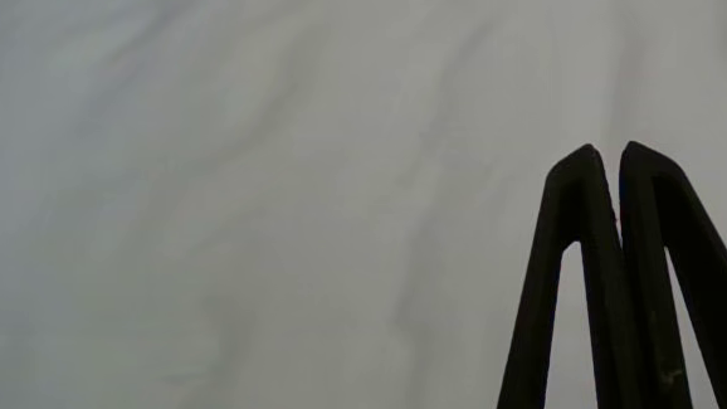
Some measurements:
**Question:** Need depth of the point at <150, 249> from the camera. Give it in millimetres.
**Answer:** 289 millimetres

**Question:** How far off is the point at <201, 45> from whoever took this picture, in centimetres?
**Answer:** 32.5 centimetres

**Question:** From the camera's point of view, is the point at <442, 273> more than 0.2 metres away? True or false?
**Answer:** true

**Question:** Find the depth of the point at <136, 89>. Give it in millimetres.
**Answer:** 321 millimetres

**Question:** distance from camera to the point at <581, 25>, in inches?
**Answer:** 11.8 inches

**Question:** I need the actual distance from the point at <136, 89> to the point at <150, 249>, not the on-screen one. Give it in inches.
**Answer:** 2.6 inches

